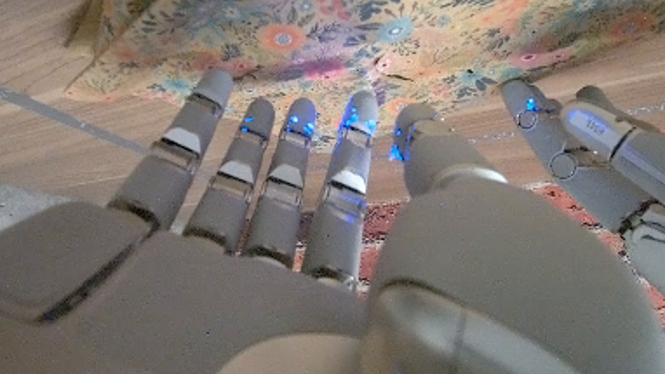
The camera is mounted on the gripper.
* **farther from camera (pixel (376,162) vs pixel (253,122)):** pixel (376,162)
* **straight-line distance pixel (376,162) to pixel (641,223):** 29.2 centimetres
* **pixel (176,77) depth estimate:** 18.7 centimetres
* **Euclidean distance pixel (416,167) to pixel (176,77):** 13.9 centimetres
* **pixel (397,44) depth (from camera):** 18.7 centimetres
* **pixel (253,122) ↔ pixel (397,44) distance:** 8.3 centimetres
* **pixel (0,23) distance from viewpoint:** 18.4 centimetres
* **greater camera distance (pixel (416,167), pixel (641,223)):** pixel (641,223)
